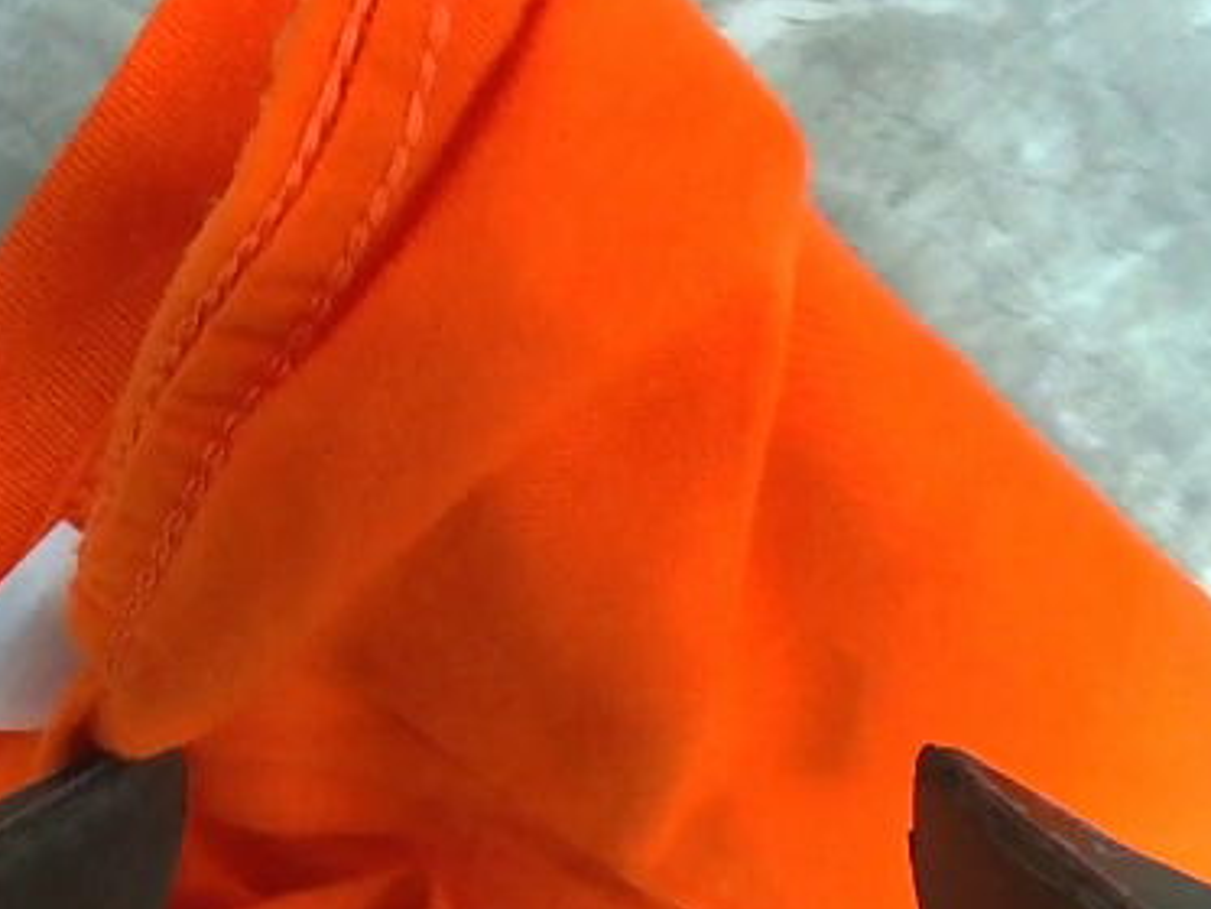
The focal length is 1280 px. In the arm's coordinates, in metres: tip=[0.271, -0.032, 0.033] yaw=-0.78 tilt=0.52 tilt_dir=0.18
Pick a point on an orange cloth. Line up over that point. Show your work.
Orange cloth: pixel (556, 547)
Spot straight below the gripper: (530, 747)
Error right in the picture ≈ 0.002 m
Error up in the picture ≈ 0.028 m
Picture right, in the arm's axes = (cos(yaw), sin(yaw)) = (cos(-0.78), sin(-0.78)) = (0.711, -0.703)
Picture up, in the arm's axes = (-sin(yaw), cos(yaw)) = (0.703, 0.711)
Move = error right × picture right + error up × picture up = 0.002 × (0.711, -0.703) + 0.028 × (0.703, 0.711) = (0.021, 0.019) m
New position = tip + move = (0.271, -0.032) + (0.021, 0.019) = (0.292, -0.013) m
Distance to move = √(0.021² + 0.019²) = 0.028 m
Lined up already (within 0.02 m)? 0.028 ≥ 0.02, so no
